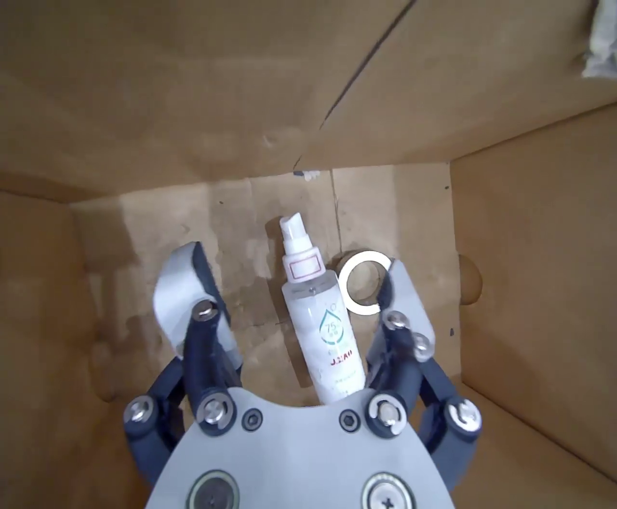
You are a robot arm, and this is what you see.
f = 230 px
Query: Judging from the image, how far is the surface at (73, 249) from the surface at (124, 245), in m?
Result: About 0.027 meters apart.
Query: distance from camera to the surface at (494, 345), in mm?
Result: Somewhere near 193 millimeters.
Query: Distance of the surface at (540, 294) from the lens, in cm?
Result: 16.4 centimeters, roughly.
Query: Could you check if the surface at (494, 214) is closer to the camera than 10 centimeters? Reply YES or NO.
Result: NO.
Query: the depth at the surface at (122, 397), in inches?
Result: Around 5.9 inches.
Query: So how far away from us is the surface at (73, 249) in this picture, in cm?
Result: Looks like 13.2 centimeters.
